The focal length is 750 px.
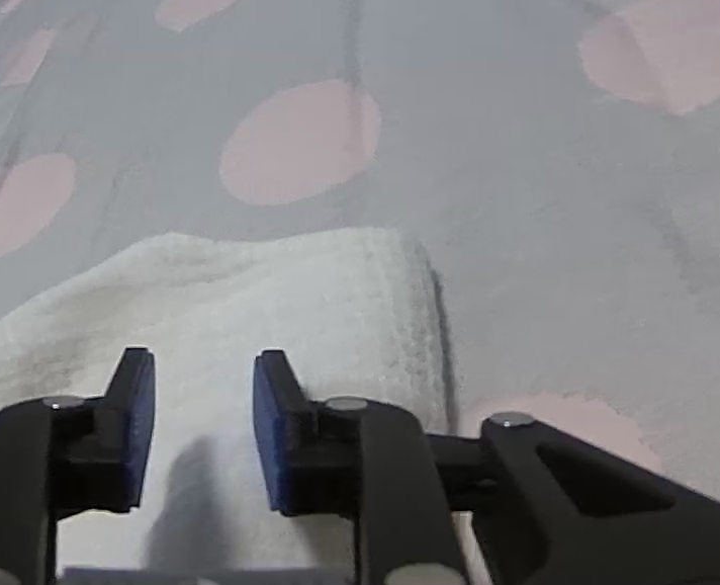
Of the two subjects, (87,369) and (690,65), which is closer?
(87,369)

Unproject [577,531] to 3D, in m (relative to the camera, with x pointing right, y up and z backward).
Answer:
(0.022, -0.024, -0.071)

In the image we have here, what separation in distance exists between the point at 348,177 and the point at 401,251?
0.261 ft

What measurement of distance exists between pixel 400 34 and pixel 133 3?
0.760 ft

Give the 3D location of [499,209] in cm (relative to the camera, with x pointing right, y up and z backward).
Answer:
(4.3, 2.4, -22.9)

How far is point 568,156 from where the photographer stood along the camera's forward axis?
232 mm

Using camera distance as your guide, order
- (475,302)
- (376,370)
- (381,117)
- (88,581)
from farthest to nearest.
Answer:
(381,117)
(475,302)
(376,370)
(88,581)

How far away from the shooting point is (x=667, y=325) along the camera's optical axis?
0.596 feet

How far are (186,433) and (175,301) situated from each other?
4.0 cm

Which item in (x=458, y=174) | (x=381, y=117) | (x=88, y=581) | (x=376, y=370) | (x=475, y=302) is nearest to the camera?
(x=88, y=581)

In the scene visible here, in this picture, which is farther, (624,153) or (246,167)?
(246,167)

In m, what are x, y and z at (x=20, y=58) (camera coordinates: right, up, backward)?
(-0.234, 0.162, -0.475)

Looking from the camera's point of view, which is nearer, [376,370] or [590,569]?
[590,569]

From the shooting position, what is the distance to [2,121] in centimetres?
40.7

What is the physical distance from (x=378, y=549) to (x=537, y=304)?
0.464 ft

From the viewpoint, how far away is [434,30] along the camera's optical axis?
30.5 centimetres

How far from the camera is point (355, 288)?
0.178m

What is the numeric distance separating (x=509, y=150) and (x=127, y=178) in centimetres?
16.4

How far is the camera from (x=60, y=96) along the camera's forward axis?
0.400 m

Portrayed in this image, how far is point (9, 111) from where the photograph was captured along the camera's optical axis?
413 mm

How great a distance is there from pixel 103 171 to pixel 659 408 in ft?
0.839

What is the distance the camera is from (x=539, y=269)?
0.208 metres

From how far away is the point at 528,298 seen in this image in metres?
0.204
